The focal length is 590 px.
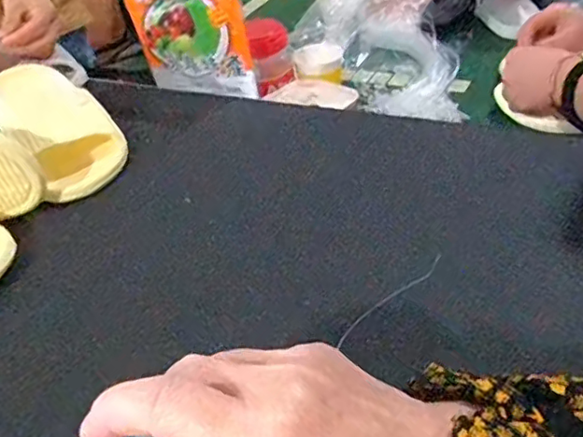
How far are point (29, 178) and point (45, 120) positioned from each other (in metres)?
0.10

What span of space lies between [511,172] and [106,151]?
388mm

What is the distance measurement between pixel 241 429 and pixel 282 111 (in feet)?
1.72

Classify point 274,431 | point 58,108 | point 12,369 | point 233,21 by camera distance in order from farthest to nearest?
point 233,21 > point 58,108 > point 12,369 > point 274,431

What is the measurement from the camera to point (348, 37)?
41.95 inches

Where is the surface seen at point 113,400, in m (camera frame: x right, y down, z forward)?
(-0.059, 0.061, 0.200)

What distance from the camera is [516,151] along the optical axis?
0.50 meters

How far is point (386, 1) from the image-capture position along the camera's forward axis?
4.117 feet

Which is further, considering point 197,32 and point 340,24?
point 340,24

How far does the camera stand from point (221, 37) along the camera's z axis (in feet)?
2.35

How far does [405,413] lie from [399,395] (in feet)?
0.04

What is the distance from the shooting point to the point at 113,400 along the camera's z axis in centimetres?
20.0

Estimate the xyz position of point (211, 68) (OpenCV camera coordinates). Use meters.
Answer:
(-0.100, -0.188, 0.755)

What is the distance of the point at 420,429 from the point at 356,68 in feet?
2.77

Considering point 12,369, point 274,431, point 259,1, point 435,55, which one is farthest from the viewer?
point 259,1

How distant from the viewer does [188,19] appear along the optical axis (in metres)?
0.72

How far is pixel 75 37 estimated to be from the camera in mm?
1081

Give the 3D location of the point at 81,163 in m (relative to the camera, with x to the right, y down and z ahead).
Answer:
(-0.201, -0.052, 0.583)

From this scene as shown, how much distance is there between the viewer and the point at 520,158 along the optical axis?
1.623ft

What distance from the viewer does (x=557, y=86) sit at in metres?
0.65

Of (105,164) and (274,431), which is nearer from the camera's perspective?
(274,431)

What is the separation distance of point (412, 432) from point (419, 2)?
3.831ft

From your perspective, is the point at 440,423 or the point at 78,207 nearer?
the point at 440,423
